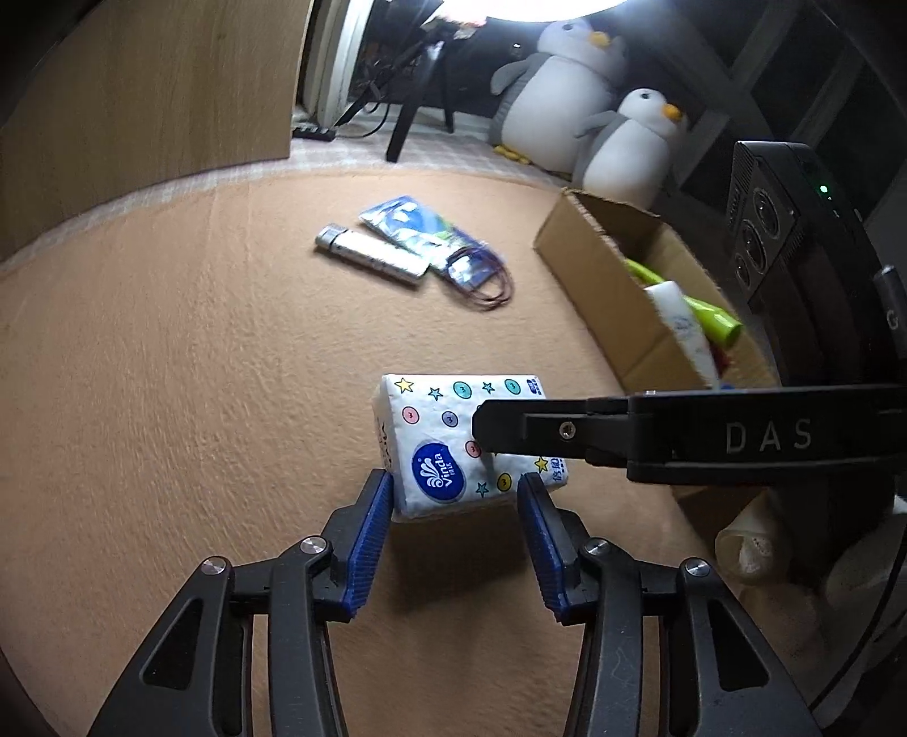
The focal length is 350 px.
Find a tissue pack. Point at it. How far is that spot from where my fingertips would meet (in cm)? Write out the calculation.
Where the fingertips would meet: pixel (454, 477), depth ≈ 13.1 cm
Tissue pack: pixel (453, 448), depth ≈ 12.4 cm
Ahead = object depth - fingertip depth = 12.4 - 13.1 = -0.7 cm
Right of the fingertips ≈ 0.0 cm
Down from the fingertips ≈ -1.3 cm
Straight-line distance = √(ahead² + right² + down²) = √((-0.7)² + 0.0² + (-1.3)²) = 1.5 cm
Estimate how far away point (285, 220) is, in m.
0.228
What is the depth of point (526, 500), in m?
0.107
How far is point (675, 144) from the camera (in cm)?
30.5
